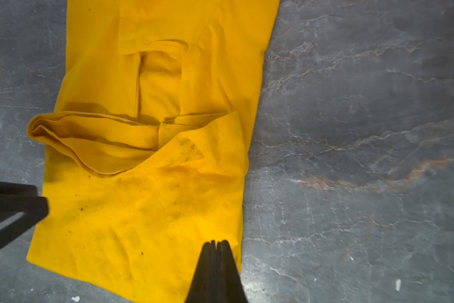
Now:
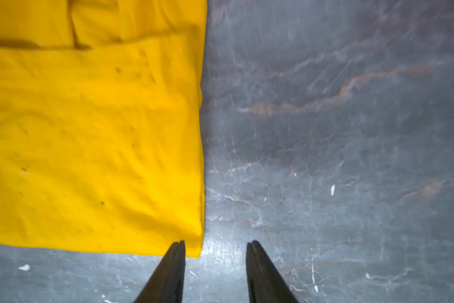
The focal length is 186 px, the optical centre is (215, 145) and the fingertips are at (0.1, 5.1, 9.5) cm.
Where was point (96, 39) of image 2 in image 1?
[157, 102]
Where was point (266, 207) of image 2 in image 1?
[315, 289]
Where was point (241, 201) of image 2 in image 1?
[288, 276]
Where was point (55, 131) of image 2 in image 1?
[114, 179]
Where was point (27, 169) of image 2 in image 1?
[85, 209]
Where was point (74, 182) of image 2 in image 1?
[120, 227]
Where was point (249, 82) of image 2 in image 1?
[304, 154]
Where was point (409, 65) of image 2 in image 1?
out of view
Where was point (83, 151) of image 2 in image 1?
[134, 199]
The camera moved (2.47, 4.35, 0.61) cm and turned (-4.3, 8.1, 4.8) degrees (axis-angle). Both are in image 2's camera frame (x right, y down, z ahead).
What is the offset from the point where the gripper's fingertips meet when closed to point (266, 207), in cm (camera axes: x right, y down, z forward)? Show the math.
Match in image 1: (315, 289)
Lens distortion: small, but non-square pixels can throw off triangulation
Depth by eye ≈ 17.7 cm
Right of the camera ≈ 4.9 cm
Down from the camera ≈ 5.6 cm
From the fingertips = (right, down, depth) − fingertips = (4.9, 5.6, 17.7) − (0.1, 5.1, 9.5) = (4.8, 0.5, 8.2) cm
Between the fingers? no
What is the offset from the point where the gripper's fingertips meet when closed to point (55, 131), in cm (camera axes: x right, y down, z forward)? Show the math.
Match in image 1: (114, 179)
Lens distortion: small
Without the rotation = (114, 179) rotated by (4.3, -8.1, -4.8) degrees = (82, 177)
Disparity in y = 177 − 131 = 46 px
Pixels from centre = 177 − 145 = 32 px
Depth = (focal length × move down − pixels from centre × move ahead) ÷ disparity = (186 × 4.35 − 32 × 0.61) ÷ 46 = (809.1 − 19.52) ÷ 46 = 789.58 ÷ 46 = 17.2 cm
Right of the camera = (x − centre x) × depth ÷ focal length = (55 − 215) × 17.2 ÷ 186 = -14.8 cm
Down from the camera = (y − centre y) × depth ÷ focal length = (131 − 145) × 17.2 ÷ 186 = -1.3 cm
From the fingertips = (right, down, depth) − fingertips = (-14.8, -1.3, 17.2) − (0.1, 5.1, 9.5) = (-14.9, -6.4, 7.7) cm
Between the fingers? no
